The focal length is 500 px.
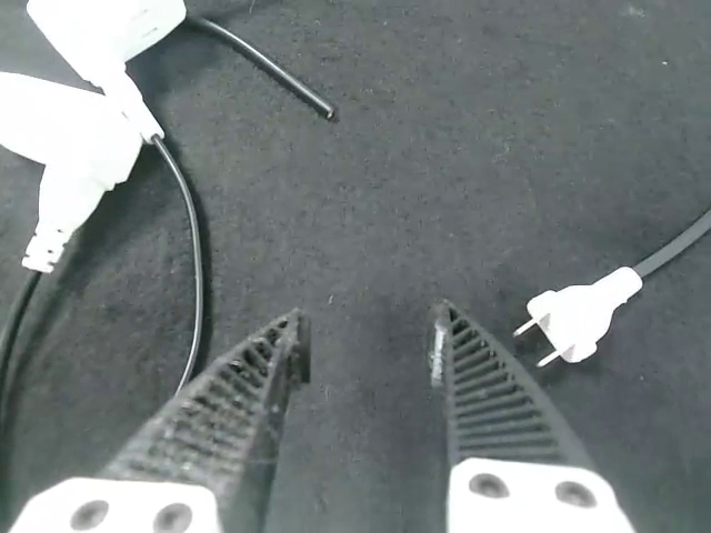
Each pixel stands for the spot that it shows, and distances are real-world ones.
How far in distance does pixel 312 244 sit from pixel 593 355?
99mm

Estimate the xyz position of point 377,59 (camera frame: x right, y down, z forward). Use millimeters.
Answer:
(11, -78, 196)

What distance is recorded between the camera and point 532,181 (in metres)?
0.18

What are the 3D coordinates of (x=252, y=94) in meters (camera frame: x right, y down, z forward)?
(-0.036, -0.062, 0.191)

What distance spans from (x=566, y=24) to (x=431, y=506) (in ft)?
0.61

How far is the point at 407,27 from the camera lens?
0.659 feet

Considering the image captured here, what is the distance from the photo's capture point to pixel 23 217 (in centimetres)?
17.5

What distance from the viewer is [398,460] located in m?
0.15

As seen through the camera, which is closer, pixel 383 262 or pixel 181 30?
pixel 383 262

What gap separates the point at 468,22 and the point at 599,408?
0.494 ft

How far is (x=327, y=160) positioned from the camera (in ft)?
0.60

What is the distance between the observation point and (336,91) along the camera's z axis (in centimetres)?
19.2

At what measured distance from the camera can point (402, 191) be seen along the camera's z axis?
7.11 inches

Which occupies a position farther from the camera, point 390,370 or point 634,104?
point 634,104

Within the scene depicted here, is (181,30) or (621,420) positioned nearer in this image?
(621,420)

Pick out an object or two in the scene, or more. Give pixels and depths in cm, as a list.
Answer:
- loose two-prong plug (572, 320): 15.6 cm

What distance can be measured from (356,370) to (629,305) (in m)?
0.09

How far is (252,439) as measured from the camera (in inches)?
3.48
